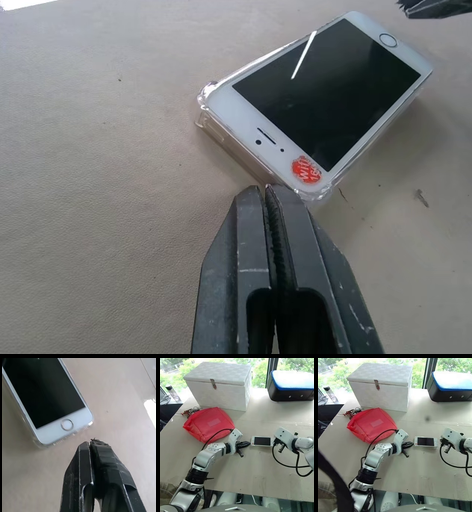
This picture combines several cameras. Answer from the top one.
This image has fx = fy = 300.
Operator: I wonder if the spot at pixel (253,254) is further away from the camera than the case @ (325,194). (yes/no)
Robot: no
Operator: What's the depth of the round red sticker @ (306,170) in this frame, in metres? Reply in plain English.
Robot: The range from the camera to the round red sticker @ (306,170) is 0.110 metres.
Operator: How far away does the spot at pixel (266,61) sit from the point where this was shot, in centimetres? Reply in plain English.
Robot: From the viewpoint of this photo, the spot at pixel (266,61) is 13.2 centimetres away.
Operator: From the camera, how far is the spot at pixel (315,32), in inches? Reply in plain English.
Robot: The spot at pixel (315,32) is at a depth of 5.8 inches.
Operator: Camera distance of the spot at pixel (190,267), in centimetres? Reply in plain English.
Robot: The depth of the spot at pixel (190,267) is 9.0 centimetres.
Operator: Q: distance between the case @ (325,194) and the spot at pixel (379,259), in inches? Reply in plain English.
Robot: Measured point to point, the case @ (325,194) and the spot at pixel (379,259) are 1.3 inches apart.
